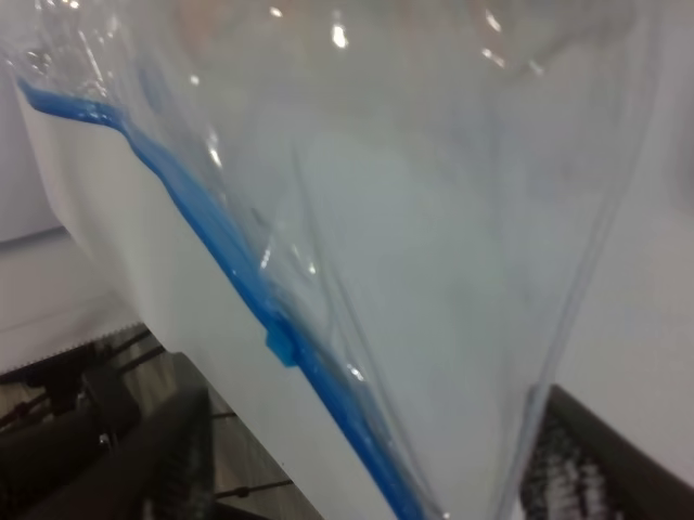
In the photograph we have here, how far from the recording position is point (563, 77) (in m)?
0.15

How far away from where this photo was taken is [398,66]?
19.4cm

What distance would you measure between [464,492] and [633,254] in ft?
0.43

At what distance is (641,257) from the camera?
0.15 meters

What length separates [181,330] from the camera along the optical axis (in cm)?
48.9

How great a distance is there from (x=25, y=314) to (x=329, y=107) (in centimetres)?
136.2

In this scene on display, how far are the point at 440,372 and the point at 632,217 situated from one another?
10.2 cm

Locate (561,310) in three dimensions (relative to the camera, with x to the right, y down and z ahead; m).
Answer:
(0.056, 0.013, 0.175)

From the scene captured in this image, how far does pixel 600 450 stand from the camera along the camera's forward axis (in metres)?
0.09

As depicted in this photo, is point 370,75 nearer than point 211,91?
Yes

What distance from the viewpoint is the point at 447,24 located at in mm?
172

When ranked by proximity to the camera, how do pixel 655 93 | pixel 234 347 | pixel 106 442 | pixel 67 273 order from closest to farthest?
pixel 655 93 → pixel 234 347 → pixel 106 442 → pixel 67 273

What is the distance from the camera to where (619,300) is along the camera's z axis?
0.520 feet

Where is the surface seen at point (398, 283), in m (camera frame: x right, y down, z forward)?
(0.017, 0.008, 0.234)

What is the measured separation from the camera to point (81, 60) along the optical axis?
0.46 metres

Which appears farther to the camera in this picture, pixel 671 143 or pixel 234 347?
pixel 234 347

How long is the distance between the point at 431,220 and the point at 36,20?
454 mm
